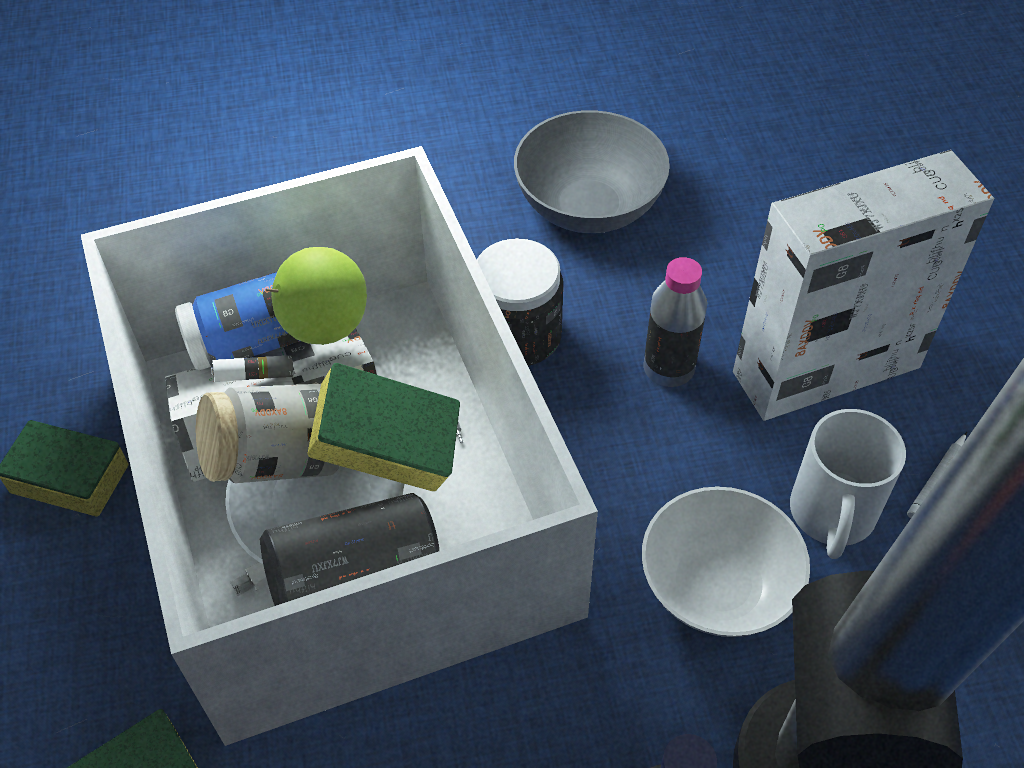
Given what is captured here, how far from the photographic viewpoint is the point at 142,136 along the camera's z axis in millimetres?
1317

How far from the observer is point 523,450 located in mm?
970

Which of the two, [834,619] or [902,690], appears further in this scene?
[834,619]

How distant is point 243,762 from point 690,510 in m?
0.407

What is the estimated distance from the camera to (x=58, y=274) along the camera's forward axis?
119.6 centimetres

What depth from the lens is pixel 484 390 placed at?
1.058 m

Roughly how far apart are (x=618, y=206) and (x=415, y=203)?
24.9 centimetres

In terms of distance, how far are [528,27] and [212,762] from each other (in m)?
0.921

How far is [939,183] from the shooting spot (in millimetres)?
945

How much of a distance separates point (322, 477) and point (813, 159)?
0.652 metres

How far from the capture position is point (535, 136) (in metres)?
1.235

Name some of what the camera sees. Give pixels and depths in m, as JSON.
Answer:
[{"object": "bowl", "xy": [725, 561], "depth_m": 0.991}]

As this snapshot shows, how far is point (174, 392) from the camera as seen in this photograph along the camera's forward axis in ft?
3.329

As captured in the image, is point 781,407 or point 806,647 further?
point 781,407

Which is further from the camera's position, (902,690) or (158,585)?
(158,585)

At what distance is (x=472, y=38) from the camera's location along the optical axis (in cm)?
141.3

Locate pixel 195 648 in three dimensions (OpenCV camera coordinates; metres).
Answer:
(-0.207, 0.173, 0.775)

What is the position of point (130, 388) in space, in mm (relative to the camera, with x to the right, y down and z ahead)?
(-296, 3, 921)
